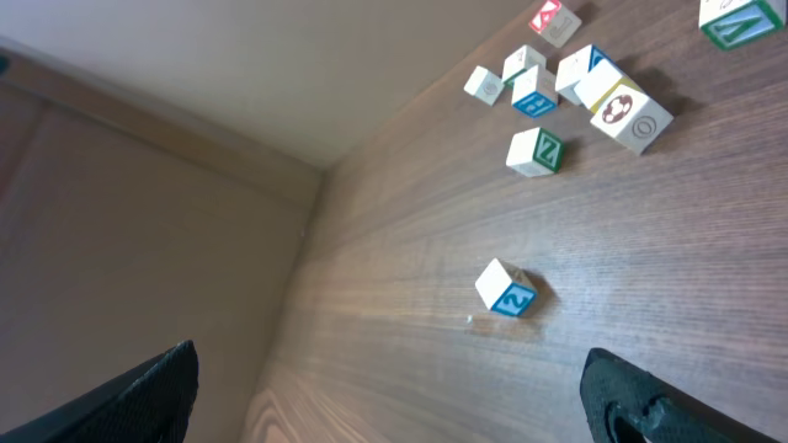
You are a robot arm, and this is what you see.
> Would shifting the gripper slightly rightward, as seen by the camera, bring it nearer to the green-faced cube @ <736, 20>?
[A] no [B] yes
B
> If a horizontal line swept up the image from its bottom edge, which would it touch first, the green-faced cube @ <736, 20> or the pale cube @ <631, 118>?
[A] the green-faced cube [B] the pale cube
B
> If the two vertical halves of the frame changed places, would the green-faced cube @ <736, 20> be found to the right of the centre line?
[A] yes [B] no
B
